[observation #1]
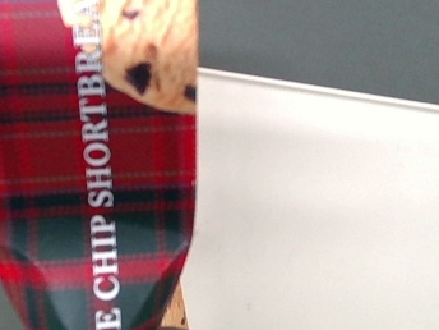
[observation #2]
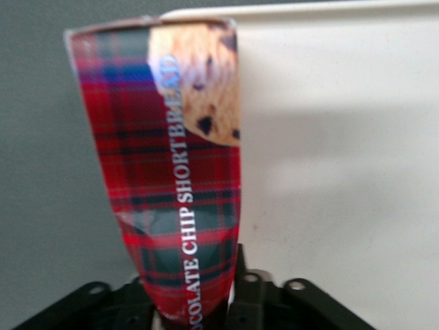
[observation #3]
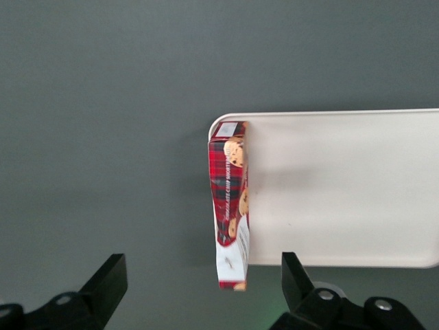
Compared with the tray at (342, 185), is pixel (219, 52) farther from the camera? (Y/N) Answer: N
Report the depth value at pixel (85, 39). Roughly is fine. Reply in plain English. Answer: The camera is 322 mm from pixel (85, 39).
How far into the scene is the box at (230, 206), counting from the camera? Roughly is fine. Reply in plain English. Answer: Approximately 292 mm.
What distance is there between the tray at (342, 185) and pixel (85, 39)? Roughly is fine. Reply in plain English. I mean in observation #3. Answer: Close to 386 mm.
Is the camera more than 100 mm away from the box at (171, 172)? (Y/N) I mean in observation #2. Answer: N
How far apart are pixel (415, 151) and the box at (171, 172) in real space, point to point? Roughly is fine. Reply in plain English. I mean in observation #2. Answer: About 148 mm apart.
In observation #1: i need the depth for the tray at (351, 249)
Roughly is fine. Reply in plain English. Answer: About 420 mm from the camera.
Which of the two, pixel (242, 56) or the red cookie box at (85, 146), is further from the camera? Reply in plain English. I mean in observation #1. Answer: The farther one is pixel (242, 56).
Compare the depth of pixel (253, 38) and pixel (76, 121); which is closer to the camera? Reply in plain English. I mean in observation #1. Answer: Pixel (76, 121), by the look of it.
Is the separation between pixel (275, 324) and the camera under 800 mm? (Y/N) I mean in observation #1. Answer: Y
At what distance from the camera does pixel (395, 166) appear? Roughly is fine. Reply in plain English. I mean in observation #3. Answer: Close to 354 mm.
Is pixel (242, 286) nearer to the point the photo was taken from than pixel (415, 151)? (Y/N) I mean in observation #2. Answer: Y
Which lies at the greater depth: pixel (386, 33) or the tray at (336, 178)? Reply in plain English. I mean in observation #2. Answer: I'd go with the tray at (336, 178).
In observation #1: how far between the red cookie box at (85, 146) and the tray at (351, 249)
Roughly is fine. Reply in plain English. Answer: 369 mm or so.
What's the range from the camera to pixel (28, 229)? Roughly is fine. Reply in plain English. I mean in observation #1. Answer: It's about 81 mm away.
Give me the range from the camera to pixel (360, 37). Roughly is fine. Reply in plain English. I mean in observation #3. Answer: Pixel (360, 37) sits about 300 mm away.
